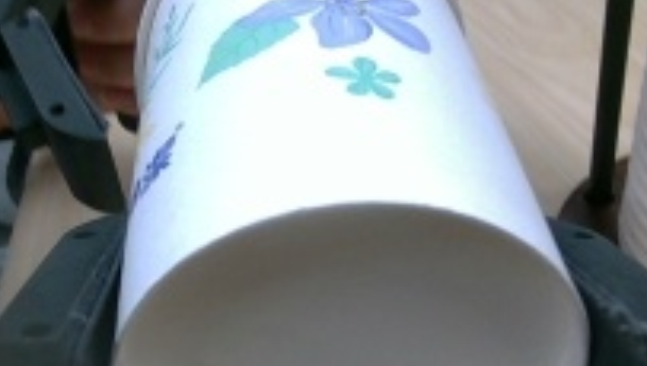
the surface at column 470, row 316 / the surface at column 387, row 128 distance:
1.9 cm
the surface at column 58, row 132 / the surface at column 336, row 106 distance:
7.1 cm
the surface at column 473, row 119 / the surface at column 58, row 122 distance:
7.7 cm
